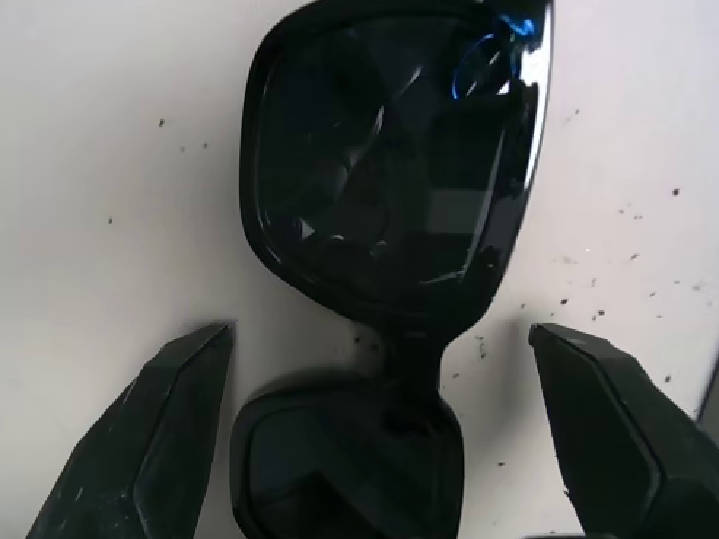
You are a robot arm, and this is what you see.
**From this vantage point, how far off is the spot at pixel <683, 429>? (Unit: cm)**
8.6 cm

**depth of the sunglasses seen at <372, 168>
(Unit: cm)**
10.5 cm

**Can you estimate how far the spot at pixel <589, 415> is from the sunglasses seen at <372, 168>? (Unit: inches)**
2.3 in

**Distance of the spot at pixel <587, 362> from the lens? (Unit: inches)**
4.0 in

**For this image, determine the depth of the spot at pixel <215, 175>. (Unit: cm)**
10.8 cm

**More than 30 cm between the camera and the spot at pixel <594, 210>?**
No

